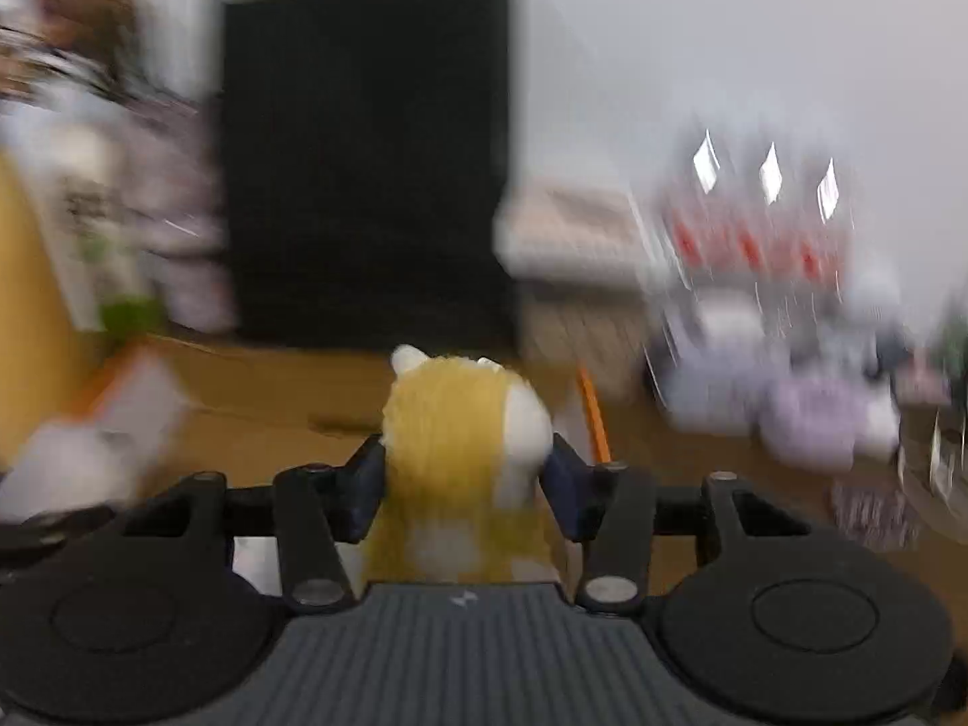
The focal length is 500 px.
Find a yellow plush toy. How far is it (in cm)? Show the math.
Position in the image: (466, 433)
Endpoints: (386, 464), (542, 464)
Span in pixels = 542 − 386 = 156 px
True span ≈ 3.8 cm
Depth = focal length × true span ÷ span in pixels = 500 × 3.8 ÷ 156 = 12.2 cm
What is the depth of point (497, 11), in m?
0.25
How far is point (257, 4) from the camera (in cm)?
28.4
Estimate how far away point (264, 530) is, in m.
0.08
